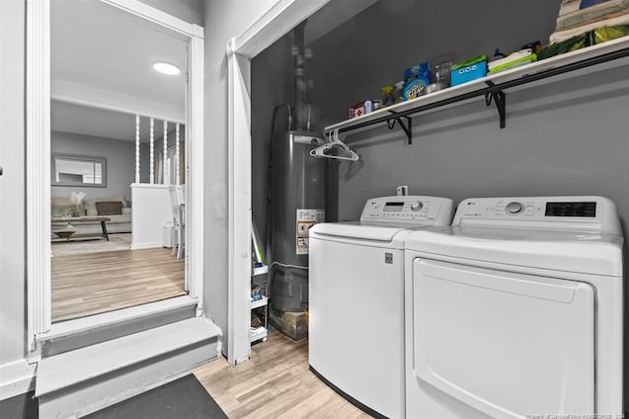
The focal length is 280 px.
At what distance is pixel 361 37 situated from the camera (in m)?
2.27

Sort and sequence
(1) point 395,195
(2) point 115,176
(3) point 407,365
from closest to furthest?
1. (3) point 407,365
2. (1) point 395,195
3. (2) point 115,176

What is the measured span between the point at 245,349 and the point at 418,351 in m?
1.09

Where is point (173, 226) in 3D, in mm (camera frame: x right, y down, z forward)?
(-2280, 281, 4492)

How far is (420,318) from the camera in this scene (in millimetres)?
1060

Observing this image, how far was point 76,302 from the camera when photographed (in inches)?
77.7

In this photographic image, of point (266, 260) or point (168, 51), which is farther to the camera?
point (168, 51)

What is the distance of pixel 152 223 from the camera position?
488 cm

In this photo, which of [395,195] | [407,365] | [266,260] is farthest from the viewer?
[266,260]

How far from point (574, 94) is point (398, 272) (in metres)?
1.15

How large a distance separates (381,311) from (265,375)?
2.75 ft

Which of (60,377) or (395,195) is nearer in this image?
(60,377)

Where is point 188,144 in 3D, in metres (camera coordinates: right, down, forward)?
(-0.93, -0.47, 2.05)

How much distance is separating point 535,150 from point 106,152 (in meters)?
9.31

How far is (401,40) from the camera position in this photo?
198 centimetres

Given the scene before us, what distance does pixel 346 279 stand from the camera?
1.34m

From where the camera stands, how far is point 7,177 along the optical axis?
140cm

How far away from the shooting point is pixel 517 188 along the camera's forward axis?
142 cm

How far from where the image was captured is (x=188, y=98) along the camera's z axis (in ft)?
6.70

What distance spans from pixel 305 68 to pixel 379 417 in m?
2.47

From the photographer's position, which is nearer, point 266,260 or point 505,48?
point 505,48

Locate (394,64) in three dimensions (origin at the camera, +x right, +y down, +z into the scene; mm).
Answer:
(582, -1051, 2021)

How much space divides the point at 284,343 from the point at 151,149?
506cm
